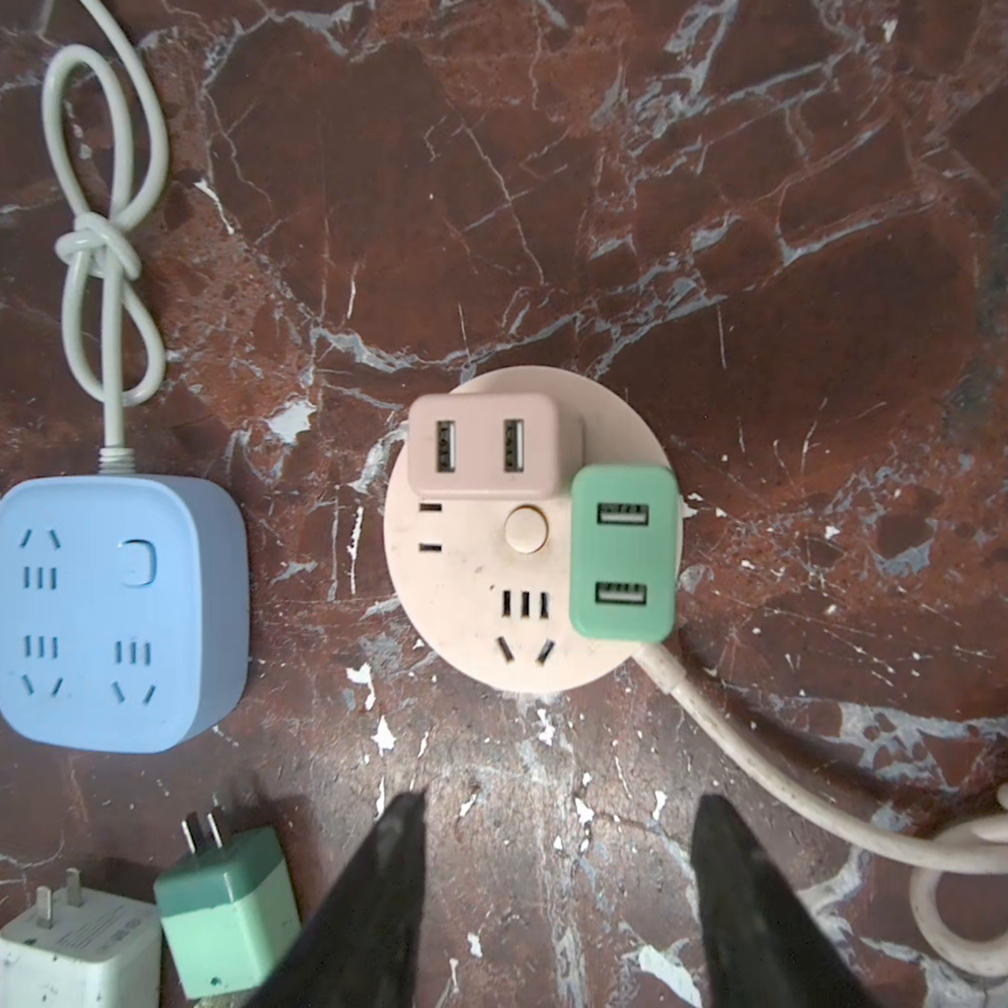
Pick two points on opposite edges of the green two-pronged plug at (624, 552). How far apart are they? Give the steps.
Physical span ~ 2.6 cm
Edges: (571, 551), (677, 554)
Apparent span = sqrt((677 - 571)**2 + (554 - 551)**2) = 106 px
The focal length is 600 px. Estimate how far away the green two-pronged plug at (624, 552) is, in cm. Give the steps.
Distance = focal length * physical span / apparent span = 600 * 2.6 / 106 = 14.7 cm
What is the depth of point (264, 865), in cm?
23.5
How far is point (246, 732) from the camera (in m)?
0.251
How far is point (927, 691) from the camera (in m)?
0.202
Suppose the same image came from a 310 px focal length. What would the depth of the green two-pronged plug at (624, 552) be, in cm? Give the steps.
Distance = focal length * physical span / apparent span = 310 * 2.6 / 106 = 7.6 cm
